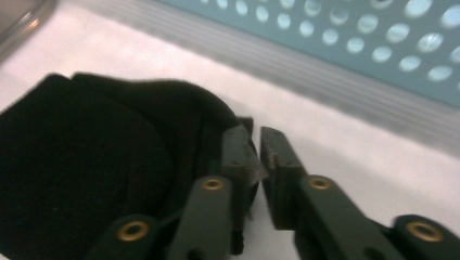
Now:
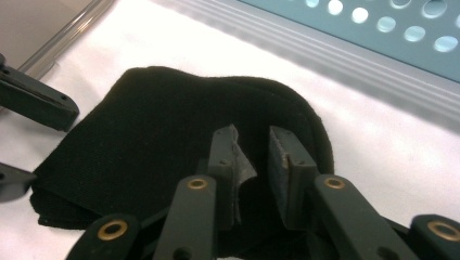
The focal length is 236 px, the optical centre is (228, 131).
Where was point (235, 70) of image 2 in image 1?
[175, 78]
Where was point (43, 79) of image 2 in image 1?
out of view
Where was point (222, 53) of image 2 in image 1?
[163, 61]
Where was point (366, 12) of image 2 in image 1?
[287, 17]
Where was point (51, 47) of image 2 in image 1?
out of view
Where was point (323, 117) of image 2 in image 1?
[257, 117]
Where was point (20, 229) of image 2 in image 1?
out of view
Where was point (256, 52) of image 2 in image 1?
[195, 58]
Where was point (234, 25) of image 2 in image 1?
[174, 33]
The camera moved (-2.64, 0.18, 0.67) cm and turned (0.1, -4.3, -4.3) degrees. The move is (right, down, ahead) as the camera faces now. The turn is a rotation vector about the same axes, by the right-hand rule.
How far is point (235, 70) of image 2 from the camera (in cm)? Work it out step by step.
Same point in image 1: (175, 78)
Lens distortion: small
Corrected for the turn = (175, 78) rotated by (-0.1, 4.3, 4.3) degrees = (197, 76)
Parallax in x = 197 - 235 = -38 px
Pixels from centre = 197 - 228 = -31 px
Depth = (focal length · move right - pixels from centre · move ahead) / parallax = (236 · (-2.64) - (-31) · 0.67) / (-38) = (-623.04 - (-20.77)) / (-38) = -602.27 / (-38) = 15.8 cm
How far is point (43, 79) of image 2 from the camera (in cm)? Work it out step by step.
Same point in image 1: out of view, so can't triangulate
Estimated depth ≈ 17.4 cm
